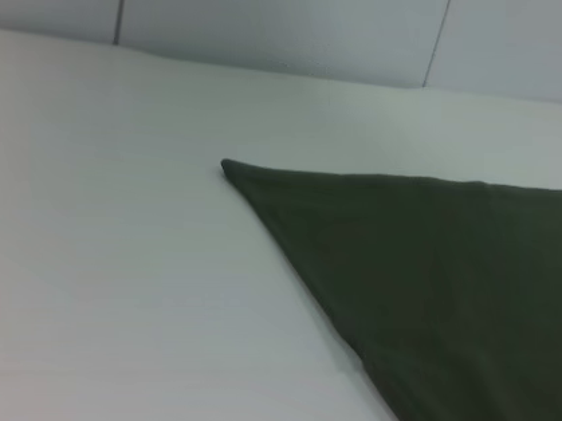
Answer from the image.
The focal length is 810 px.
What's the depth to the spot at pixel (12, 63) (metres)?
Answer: I'd say 0.770 meters.
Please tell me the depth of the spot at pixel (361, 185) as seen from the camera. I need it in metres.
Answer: It's about 0.663 meters away.
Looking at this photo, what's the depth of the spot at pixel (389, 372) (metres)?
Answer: It's roughly 0.426 meters from the lens.
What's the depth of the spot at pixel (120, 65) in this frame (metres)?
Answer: 0.843 meters, roughly.
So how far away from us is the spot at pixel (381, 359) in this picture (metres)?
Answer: It's about 0.435 meters away.
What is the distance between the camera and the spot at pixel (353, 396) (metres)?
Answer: Somewhere near 0.403 meters.
